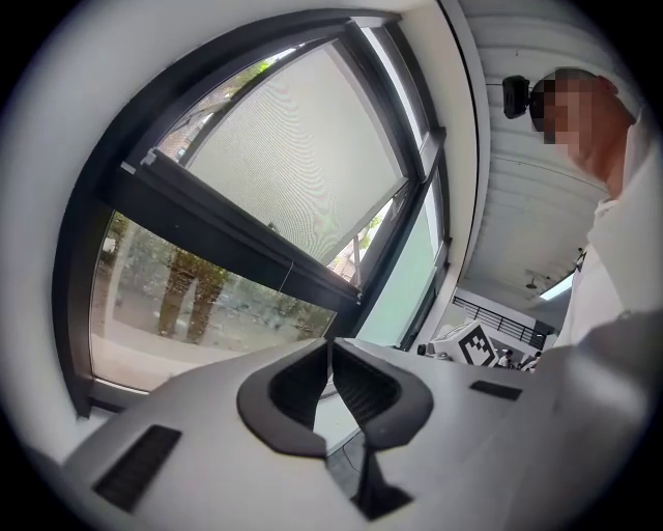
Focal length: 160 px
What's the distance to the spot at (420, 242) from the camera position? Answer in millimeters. 1290 mm
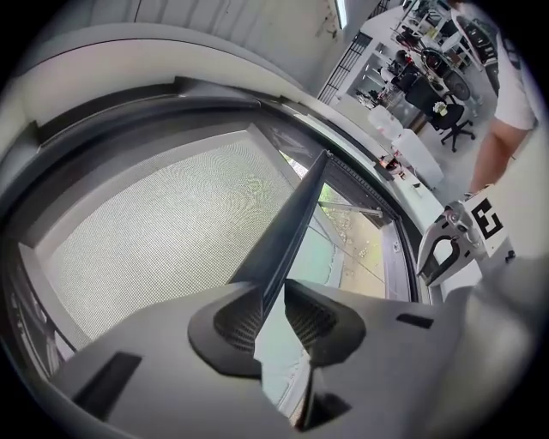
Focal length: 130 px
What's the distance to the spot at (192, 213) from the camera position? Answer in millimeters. 275 mm
